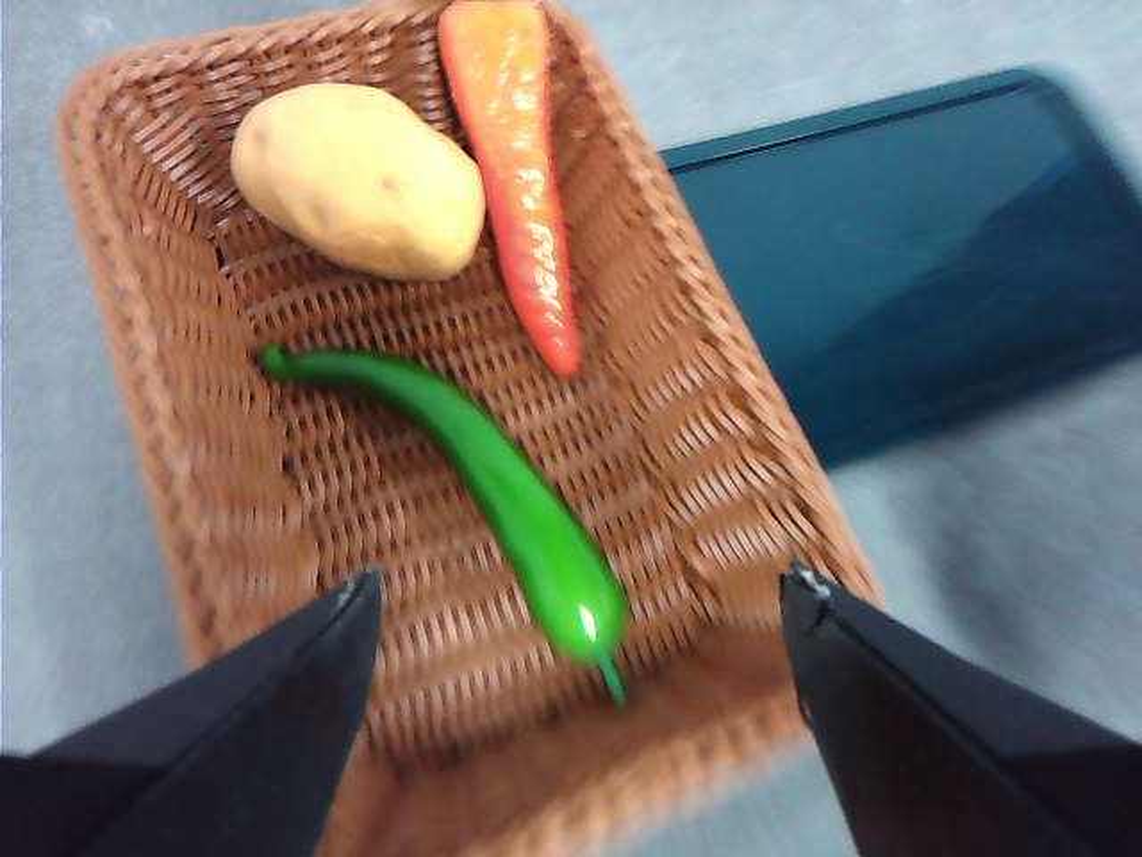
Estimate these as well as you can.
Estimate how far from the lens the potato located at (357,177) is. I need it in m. That's 0.286 m.
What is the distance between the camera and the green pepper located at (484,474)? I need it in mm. Around 277 mm.
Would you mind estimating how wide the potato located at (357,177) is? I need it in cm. About 6.1 cm across.
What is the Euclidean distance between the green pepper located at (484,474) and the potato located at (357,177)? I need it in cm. They're about 11.4 cm apart.
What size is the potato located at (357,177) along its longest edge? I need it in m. Estimated 0.093 m.
